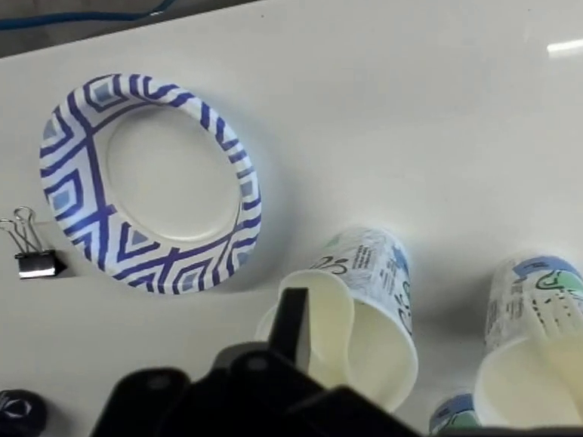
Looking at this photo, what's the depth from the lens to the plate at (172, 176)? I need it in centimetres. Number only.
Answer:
40
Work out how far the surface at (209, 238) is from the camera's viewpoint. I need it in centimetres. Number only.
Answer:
41
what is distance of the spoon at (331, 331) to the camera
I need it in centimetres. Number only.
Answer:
27
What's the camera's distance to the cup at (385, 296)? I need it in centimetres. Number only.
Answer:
28
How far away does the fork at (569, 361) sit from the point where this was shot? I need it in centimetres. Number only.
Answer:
24
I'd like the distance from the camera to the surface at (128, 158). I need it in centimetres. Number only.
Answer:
40
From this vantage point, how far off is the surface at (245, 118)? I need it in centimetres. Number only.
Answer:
37
